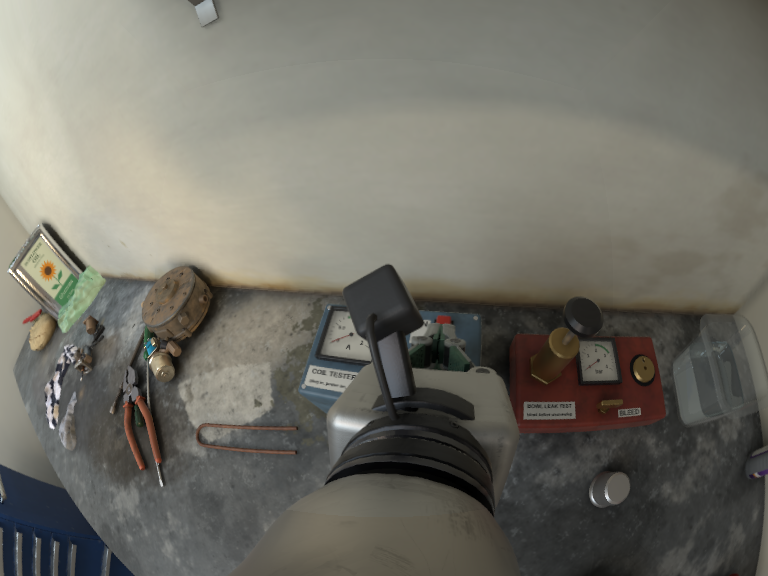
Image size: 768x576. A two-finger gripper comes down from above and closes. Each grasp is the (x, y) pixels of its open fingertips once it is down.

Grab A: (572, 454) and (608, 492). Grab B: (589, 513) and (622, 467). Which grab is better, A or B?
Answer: B

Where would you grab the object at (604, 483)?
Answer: [[602, 513], [607, 466]]

